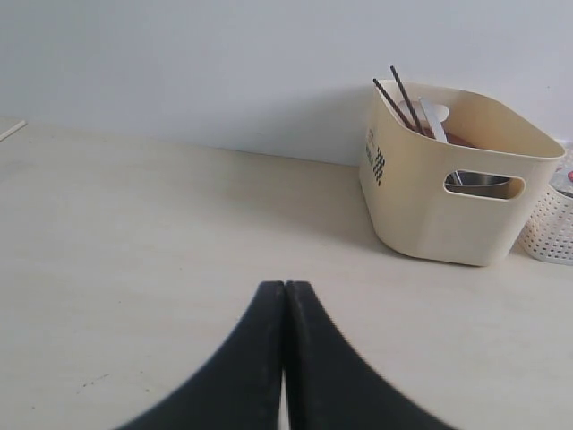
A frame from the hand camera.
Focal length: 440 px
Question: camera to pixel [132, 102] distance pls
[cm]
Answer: Roughly 65.5 cm.

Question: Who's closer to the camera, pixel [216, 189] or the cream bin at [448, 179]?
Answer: That's the cream bin at [448, 179].

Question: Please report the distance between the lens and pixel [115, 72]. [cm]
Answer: It's about 63.1 cm away.

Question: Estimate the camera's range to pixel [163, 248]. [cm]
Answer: The camera is 45.5 cm from pixel [163, 248].

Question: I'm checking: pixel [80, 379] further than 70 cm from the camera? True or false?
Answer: false

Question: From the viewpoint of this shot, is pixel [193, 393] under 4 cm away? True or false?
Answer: false

